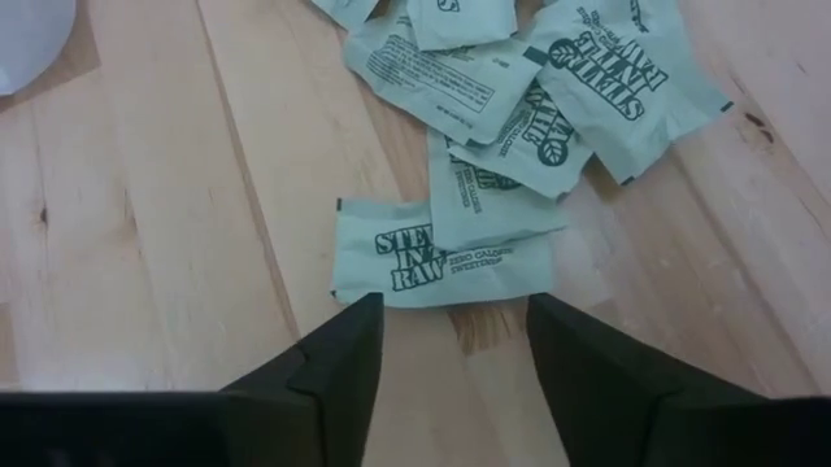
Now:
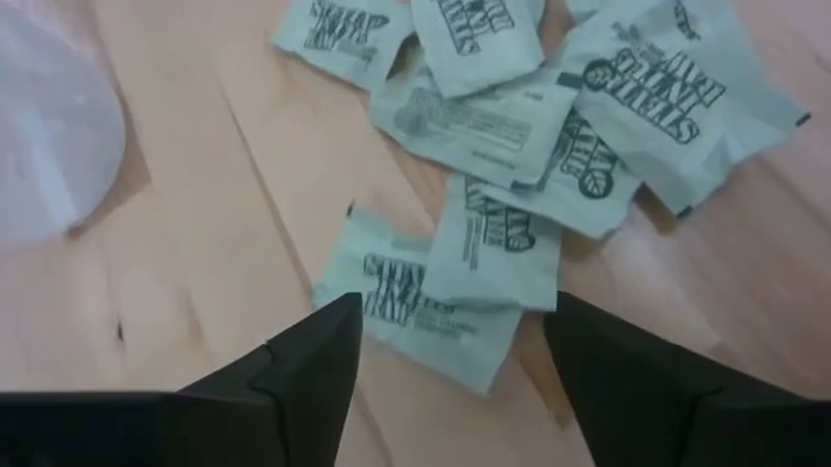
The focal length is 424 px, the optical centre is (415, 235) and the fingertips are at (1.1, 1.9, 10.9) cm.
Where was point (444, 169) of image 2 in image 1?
[409, 117]
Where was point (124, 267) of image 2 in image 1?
[56, 151]
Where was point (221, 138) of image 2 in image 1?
[187, 41]
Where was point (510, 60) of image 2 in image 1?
[486, 25]
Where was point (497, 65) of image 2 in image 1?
[473, 27]
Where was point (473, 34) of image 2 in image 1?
out of view
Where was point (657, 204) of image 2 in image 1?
[604, 173]
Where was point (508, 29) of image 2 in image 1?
out of view
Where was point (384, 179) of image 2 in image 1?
[348, 115]
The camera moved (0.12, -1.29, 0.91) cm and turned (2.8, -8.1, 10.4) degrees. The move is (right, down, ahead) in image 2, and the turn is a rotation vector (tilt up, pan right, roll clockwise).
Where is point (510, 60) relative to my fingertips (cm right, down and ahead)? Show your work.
Match in image 1: (486, 25)
Lens distortion: small
Without the rotation = (486, 25) rotated by (-2.8, 8.1, -10.4) degrees = (509, 30)
Parallax in y = 30 - 60 = -30 px
Pixels from centre = 30 - 235 = -205 px
Depth = (focal length × move down - pixels from centre × move ahead) / parallax = (424 × (-1.29) - (-205) × 0.91) / (-30) = (-546.96 - (-186.55)) / (-30) = -360.41 / (-30) = 12.0 cm
Right of the camera = (x - centre x) × depth / focal length = (510 - 415) × 12.0 / 424 = 2.7 cm
Down from the camera = (y - centre y) × depth / focal length = (60 - 235) × 12.0 / 424 = -5.0 cm
From the fingertips = (right, down, depth) - fingertips = (2.7, -5.0, 12.0) - (1.1, 1.9, 10.9) = (1.6, -6.9, 1.1) cm
Between the fingers? no
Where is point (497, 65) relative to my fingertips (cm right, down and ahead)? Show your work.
Match in image 1: (473, 27)
Lens distortion: small
Without the rotation = (473, 27) rotated by (-2.8, 8.1, -10.4) degrees = (496, 35)
Parallax in y = 35 - 65 = -30 px
Pixels from centre = 35 - 235 = -200 px
Depth = (focal length × move down - pixels from centre × move ahead) / parallax = (424 × (-1.29) - (-200) × 0.91) / (-30) = (-546.96 - (-182)) / (-30) = -364.96 / (-30) = 12.2 cm
Right of the camera = (x - centre x) × depth / focal length = (497 - 415) × 12.2 / 424 = 2.4 cm
Down from the camera = (y - centre y) × depth / focal length = (65 - 235) × 12.2 / 424 = -4.9 cm
From the fingertips = (right, down, depth) - fingertips = (2.4, -4.9, 12.2) - (1.1, 1.9, 10.9) = (1.3, -6.8, 1.3) cm
Between the fingers? no
